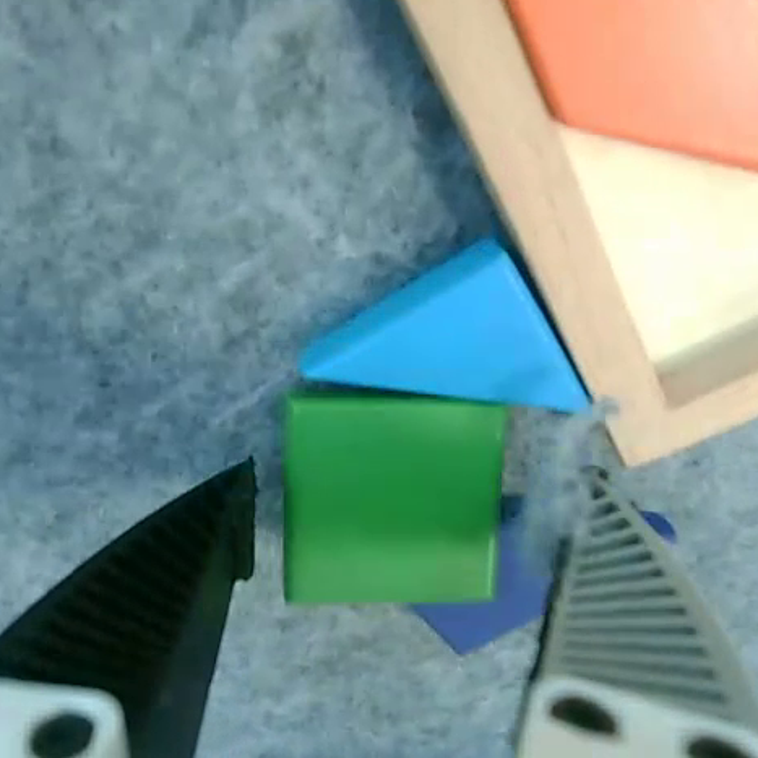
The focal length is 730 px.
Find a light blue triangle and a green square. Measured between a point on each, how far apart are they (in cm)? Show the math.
Light blue triangle: at (452, 338), depth ≈ 11.1 cm
Green square: at (393, 495), depth ≈ 12.0 cm
Difference across the image ≈ 2.6 cm
Depth difference = 12.0 - 11.1 = 0.9 cm
Total distance = sqrt(difference across the image^2 + depth difference^2) = sqrt(2.6^2 + 0.9^2) = 2.8 cm
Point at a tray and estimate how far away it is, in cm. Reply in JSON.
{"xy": [512, 159], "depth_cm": 9.5}
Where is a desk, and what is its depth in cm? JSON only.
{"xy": [7, 223], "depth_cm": 10.6}
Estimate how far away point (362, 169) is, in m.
0.103
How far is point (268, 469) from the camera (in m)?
0.133
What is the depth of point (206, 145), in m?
0.100
